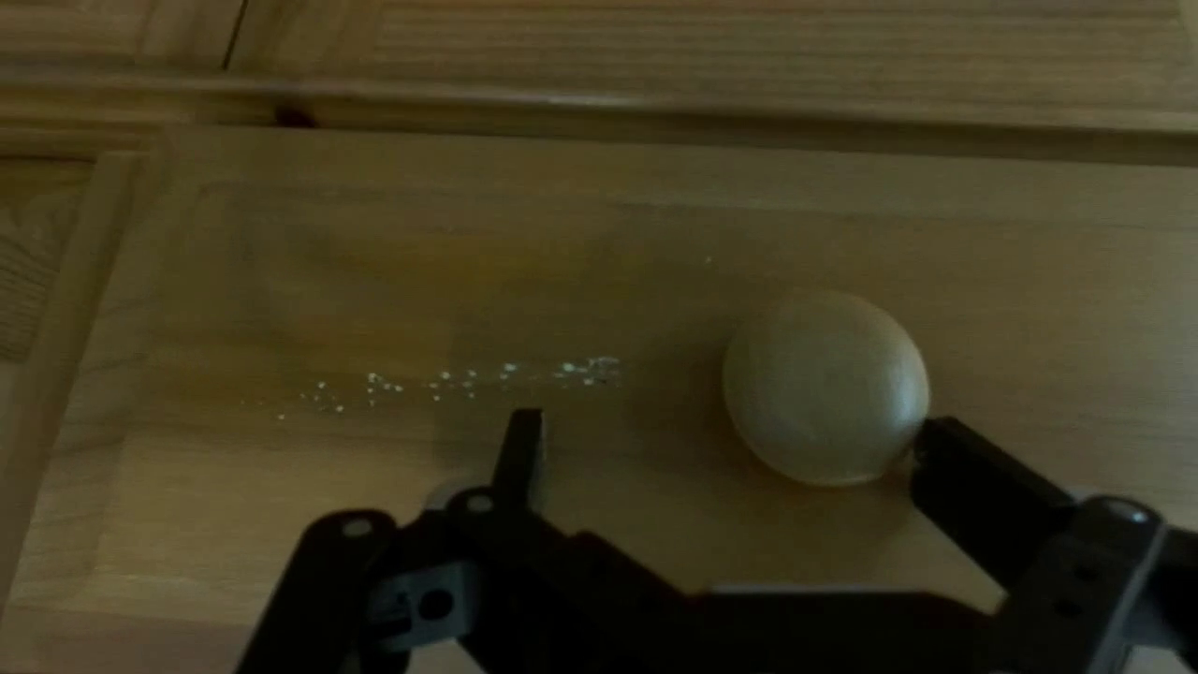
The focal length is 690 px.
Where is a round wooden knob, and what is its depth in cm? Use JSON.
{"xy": [823, 388], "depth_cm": 15.0}
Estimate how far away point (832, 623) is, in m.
0.089
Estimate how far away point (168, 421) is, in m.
0.185
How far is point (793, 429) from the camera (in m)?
0.149
